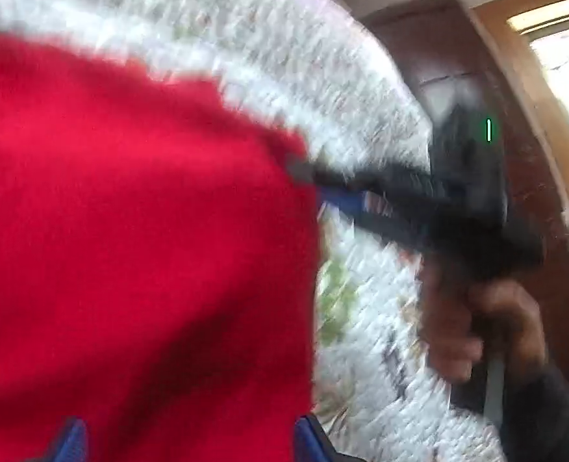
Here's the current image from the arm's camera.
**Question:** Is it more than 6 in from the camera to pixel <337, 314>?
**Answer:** Yes

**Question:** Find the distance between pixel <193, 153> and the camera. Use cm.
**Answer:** Roughly 21.9 cm

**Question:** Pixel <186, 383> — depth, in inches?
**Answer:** Roughly 7.2 in

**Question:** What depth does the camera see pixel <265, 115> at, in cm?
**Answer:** Roughly 33.6 cm

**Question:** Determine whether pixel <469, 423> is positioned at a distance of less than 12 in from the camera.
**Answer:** No

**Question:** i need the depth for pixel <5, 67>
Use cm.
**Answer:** Roughly 15.7 cm

